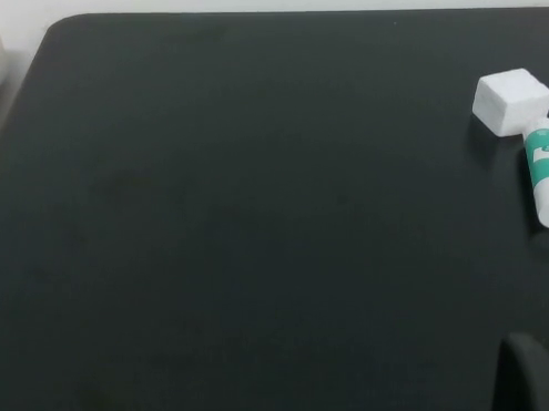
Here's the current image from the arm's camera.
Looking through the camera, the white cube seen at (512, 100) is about 426 millimetres away.
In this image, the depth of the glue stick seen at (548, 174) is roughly 378 millimetres.
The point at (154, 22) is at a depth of 574 millimetres.
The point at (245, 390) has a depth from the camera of 284 millimetres.
